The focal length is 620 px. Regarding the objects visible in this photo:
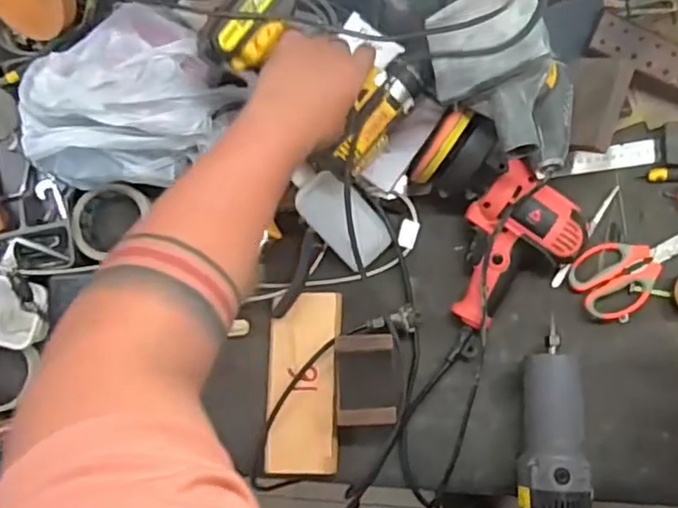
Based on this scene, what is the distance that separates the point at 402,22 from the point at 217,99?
22.2 centimetres

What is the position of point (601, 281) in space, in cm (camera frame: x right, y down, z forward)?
(30.6, 3.2, 69.5)

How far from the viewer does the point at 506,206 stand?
2.145 ft

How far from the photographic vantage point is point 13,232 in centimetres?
76.7

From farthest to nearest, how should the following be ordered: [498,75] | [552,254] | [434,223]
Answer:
[434,223] → [552,254] → [498,75]

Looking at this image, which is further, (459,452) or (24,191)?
(24,191)

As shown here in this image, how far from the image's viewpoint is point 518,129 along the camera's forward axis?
575mm

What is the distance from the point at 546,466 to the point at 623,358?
16.6cm

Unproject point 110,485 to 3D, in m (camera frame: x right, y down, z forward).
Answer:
(-0.094, 0.096, 0.272)

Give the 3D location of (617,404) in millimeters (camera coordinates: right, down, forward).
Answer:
(322, 173, 693)

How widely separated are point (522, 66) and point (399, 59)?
0.13 meters

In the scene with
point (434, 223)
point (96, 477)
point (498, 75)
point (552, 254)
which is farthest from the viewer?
point (434, 223)

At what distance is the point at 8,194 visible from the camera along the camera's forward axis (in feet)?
2.68

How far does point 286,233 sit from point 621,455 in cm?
46.0

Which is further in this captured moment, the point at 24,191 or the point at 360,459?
the point at 24,191

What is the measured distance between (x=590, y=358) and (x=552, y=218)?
0.17 m

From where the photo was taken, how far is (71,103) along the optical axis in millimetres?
634

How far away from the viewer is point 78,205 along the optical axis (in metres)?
0.76

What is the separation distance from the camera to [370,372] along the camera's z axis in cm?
67.6

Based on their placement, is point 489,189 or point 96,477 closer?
point 96,477

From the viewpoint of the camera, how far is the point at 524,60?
1.822 feet

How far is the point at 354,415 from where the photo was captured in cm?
66.4

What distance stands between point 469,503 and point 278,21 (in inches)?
42.16
